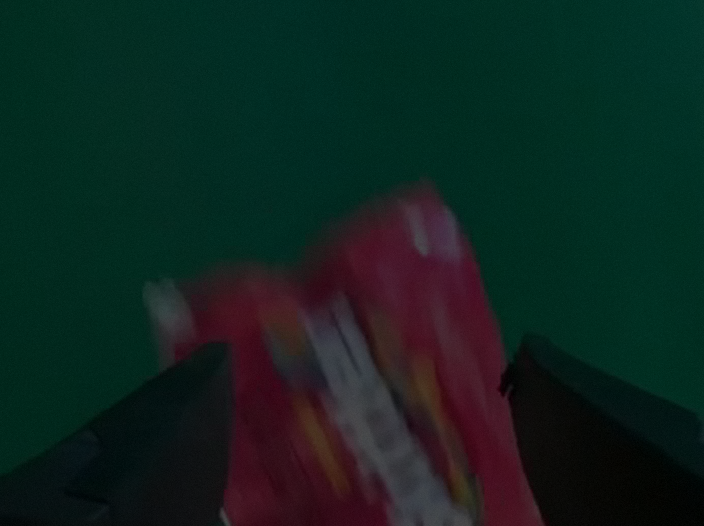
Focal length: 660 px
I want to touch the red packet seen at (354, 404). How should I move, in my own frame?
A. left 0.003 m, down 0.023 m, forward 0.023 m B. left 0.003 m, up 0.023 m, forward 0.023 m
A. left 0.003 m, down 0.023 m, forward 0.023 m
